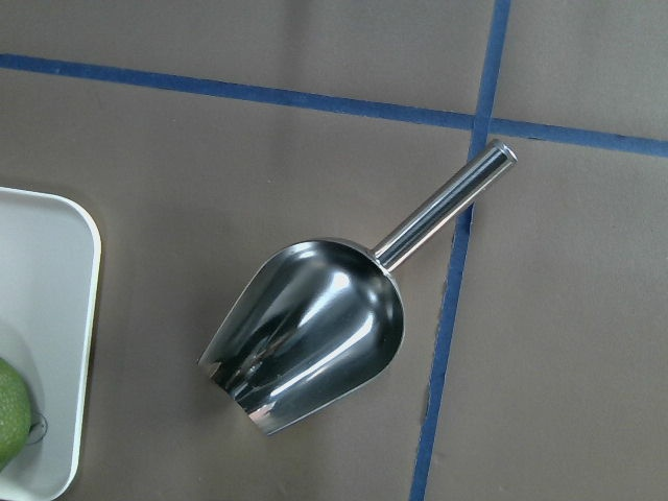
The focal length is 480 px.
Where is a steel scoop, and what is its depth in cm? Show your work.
Location: (314, 326)
Edges: (237, 401), (500, 142)
Size in the image = sqrt((500 - 237)**2 + (401 - 142)**2) = 369 px
Actual size ~ 23.3 cm
Distance = focal length * actual size / size in the image = 480 * 23.3 / 369 = 30.3 cm
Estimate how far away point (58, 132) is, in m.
0.33
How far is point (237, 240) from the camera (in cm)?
33.4
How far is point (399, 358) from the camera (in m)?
0.33
